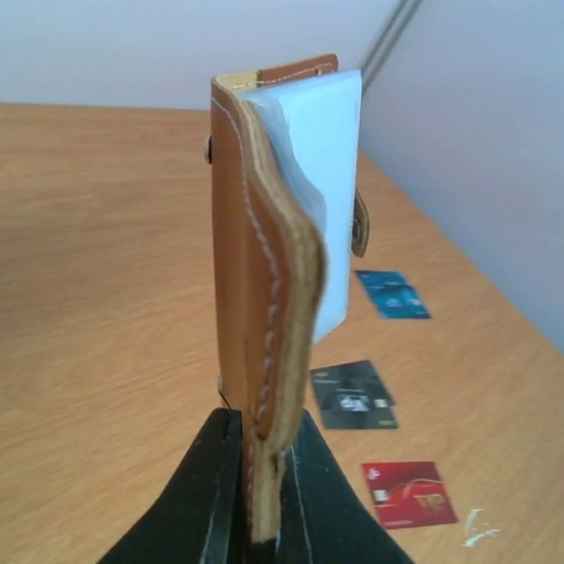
### If you reflected this image in a mirror held along its side edge, would the reflection show the blue card at (396,298) to the right or left of the tan wallet? Format: JSON
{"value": "left"}

### With x counting up from the image's left edge, would assigning the blue card at (396,298)'s x to the tan wallet by mistake give an x that is too small or too large? Format: JSON
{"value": "too large"}

### Is the horizontal gap from the thin card at (406,490) to the left edge bigger than half the image width? Format: JSON
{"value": "yes"}

### If the gripper traveled in a straight line from the camera to each object, which trip would be shorter, the tan wallet or the blue card at (396,298)? Format: JSON
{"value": "the tan wallet"}

### If something moved straight from the lens to each object at the same pace, which trip, to the blue card at (396,298) or the thin card at (406,490), would be quicker? Format: JSON
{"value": "the thin card"}

### If you slide a sheet of paper up over the printed photo from its bottom edge, which of the thin card at (406,490) or the tan wallet gets hidden first? Format: JSON
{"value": "the thin card"}

